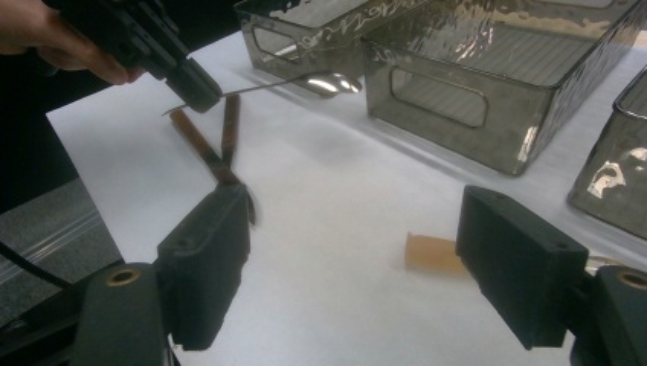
What's the depth to the spot at pixel (96, 255) (inches)? Leave out the unit.

43.0

Tell me if the spot at pixel (281, 142) is beyond 7.1 in from the camera.

yep

In terms of distance to the camera, which is greater: the spot at pixel (524, 322) or the spot at pixel (160, 104)?

spot at pixel (160, 104)

At what distance from the camera does the spot at pixel (518, 157) appear (inches)? Leave out the unit.

9.3

What's the depth to the spot at pixel (130, 272) (inches)? Leave out the unit.

2.6

Give me the range from the camera to the spot at pixel (435, 325). Use inches. Leave out the unit.

7.2

